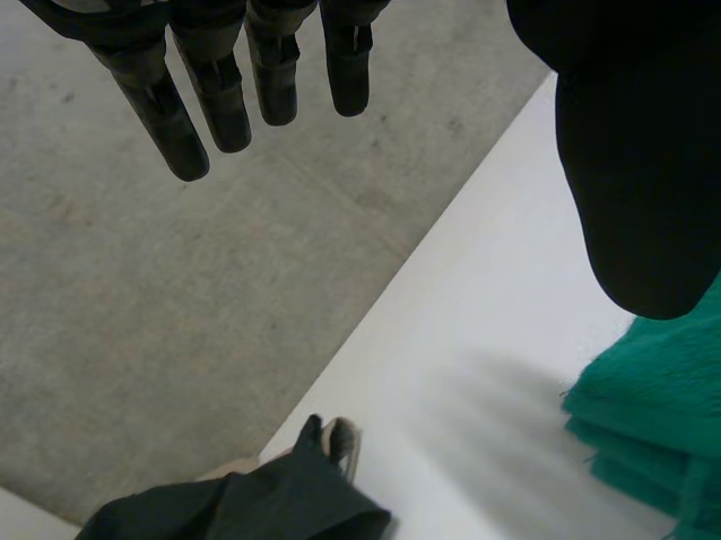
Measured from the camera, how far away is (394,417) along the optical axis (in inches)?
15.83

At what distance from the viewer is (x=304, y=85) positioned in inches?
25.18

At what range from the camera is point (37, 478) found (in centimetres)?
56.9

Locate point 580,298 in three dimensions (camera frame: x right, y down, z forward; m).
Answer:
(0.155, 0.020, 0.311)

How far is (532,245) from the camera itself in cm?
40.9

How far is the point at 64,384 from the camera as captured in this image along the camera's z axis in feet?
1.878

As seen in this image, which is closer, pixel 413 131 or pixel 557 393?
pixel 557 393

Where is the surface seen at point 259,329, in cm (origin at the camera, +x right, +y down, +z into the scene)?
(-14.5, 8.5, 63.8)

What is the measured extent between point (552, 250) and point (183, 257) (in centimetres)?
46.5

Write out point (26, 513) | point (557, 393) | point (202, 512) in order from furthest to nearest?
point (26, 513), point (202, 512), point (557, 393)

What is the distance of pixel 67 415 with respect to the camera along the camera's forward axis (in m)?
0.575

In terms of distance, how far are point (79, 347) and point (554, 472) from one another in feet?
1.904

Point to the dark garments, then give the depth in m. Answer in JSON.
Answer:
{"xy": [248, 507], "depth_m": 0.383}

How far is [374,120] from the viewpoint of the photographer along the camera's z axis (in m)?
0.670

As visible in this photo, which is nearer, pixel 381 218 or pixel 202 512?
pixel 202 512

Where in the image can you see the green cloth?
[654,427]

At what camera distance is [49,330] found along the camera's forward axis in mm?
565

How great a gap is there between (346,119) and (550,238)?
38.1cm

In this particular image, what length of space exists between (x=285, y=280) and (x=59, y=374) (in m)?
0.315
